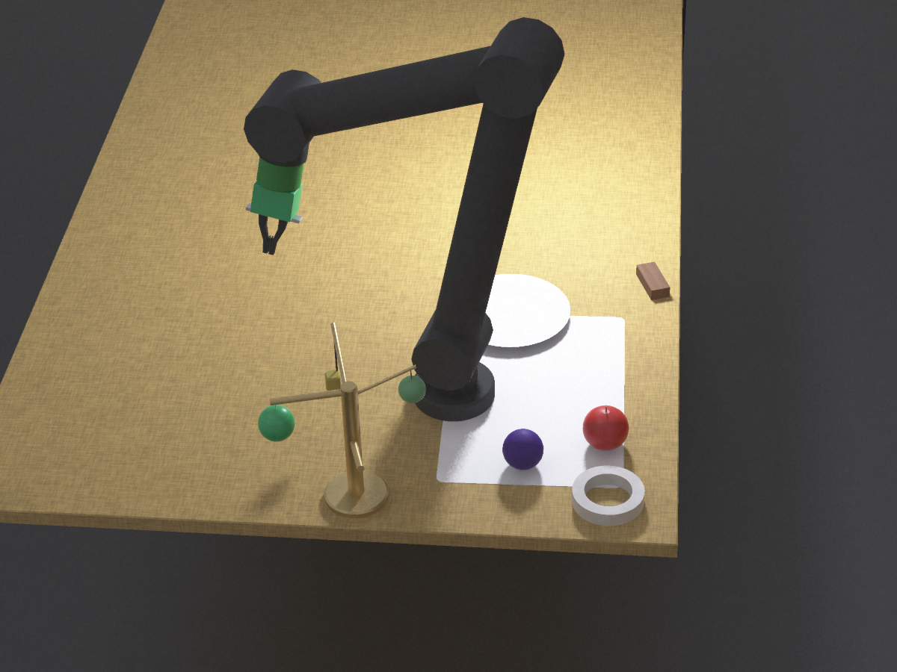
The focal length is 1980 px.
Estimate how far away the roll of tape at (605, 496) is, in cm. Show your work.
True size ≈ 11.3 cm
Endpoints: (572, 496), (643, 496)
Size in the image = 643 − 572 = 71 px
Depth = focal length × true size / size in the image = 1980 × 11.3 / 71 = 315.1 cm
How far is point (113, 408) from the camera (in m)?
3.342
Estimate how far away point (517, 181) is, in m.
3.021
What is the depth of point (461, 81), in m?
2.919
